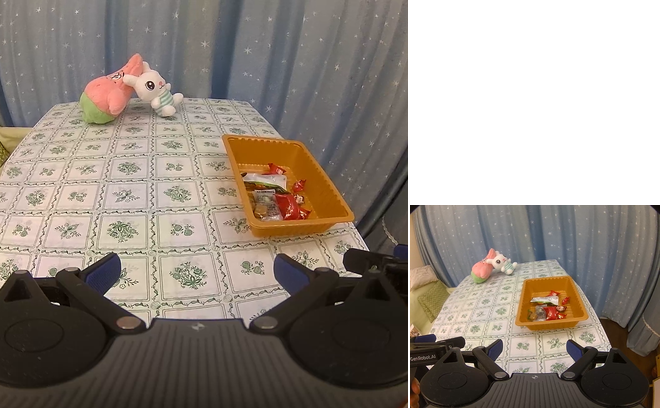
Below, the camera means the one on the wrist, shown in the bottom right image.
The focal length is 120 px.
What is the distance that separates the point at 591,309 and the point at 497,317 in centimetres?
37.2

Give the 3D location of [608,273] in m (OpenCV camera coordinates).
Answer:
(0.665, -0.353, 0.847)

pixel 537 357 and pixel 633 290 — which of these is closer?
pixel 537 357

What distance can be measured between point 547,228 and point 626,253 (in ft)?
2.39

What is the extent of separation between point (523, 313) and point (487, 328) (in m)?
0.16

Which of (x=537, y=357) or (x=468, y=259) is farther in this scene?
(x=468, y=259)

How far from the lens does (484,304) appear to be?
53.6 cm

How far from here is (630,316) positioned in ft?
3.24

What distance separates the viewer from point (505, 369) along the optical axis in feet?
0.98

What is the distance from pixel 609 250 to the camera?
0.68 meters

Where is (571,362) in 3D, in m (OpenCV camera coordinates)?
(0.100, 0.135, 0.290)

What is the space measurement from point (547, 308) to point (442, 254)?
4.984 ft

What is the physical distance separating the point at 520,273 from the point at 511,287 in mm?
168

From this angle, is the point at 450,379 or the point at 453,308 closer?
the point at 450,379

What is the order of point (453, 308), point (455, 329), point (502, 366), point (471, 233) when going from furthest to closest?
1. point (471, 233)
2. point (453, 308)
3. point (455, 329)
4. point (502, 366)

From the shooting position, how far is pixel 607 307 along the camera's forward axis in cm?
117.6

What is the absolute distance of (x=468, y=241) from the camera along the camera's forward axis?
85.0 centimetres

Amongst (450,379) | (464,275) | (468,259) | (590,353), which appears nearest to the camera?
(450,379)

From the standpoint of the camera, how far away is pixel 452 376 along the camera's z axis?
46 millimetres

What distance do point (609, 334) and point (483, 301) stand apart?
1.32m

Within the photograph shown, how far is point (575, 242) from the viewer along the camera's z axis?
0.77 metres

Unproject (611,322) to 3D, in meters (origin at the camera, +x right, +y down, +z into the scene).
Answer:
(0.968, 0.121, 1.246)

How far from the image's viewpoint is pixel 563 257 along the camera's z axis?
87.4 centimetres
